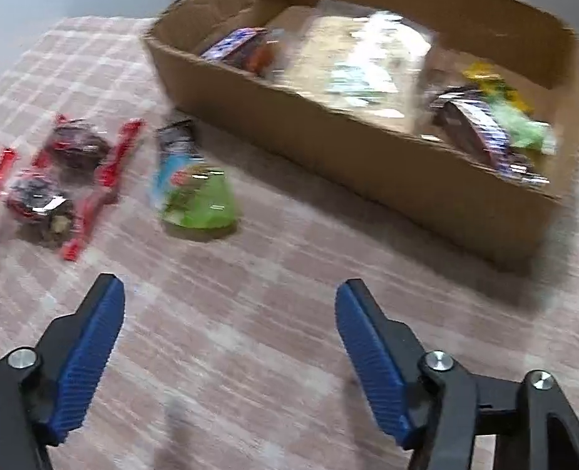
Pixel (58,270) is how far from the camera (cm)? 19.7
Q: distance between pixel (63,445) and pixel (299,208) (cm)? 17.7
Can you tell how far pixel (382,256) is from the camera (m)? 0.191
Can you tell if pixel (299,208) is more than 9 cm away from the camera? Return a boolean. true
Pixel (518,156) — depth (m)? 0.184
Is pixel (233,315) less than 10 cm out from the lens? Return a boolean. false
